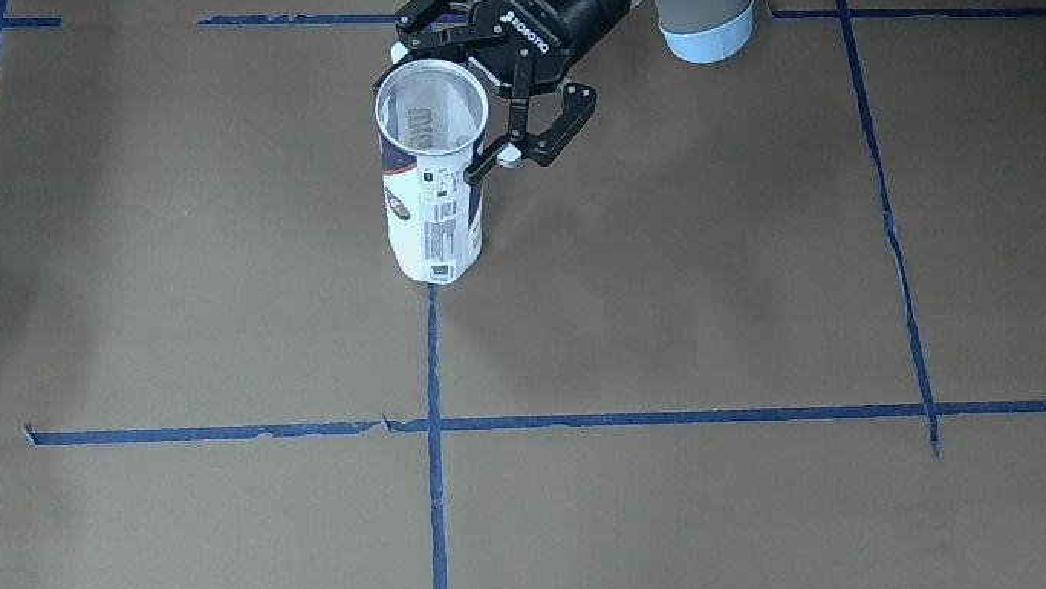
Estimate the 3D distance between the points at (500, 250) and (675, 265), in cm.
15.0
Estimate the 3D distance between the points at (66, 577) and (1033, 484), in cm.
74.7
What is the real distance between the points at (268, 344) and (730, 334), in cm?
38.0
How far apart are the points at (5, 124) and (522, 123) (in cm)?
49.9
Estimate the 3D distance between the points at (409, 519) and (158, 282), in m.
0.29
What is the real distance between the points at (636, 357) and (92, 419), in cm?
43.3
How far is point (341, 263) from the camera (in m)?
0.89
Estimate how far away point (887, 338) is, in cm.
88.4
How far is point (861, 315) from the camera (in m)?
0.89
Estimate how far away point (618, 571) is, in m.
0.79
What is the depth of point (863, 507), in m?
0.82
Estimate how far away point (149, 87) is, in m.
0.96
